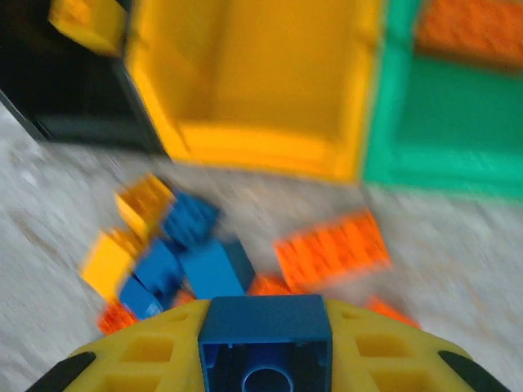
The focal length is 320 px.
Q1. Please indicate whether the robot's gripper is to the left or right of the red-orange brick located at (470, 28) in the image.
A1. Left.

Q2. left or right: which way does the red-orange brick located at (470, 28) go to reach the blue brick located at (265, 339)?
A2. Left.

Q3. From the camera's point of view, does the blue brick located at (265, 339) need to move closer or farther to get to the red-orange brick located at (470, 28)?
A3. Farther.

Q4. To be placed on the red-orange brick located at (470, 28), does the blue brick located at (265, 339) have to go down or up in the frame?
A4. Up.

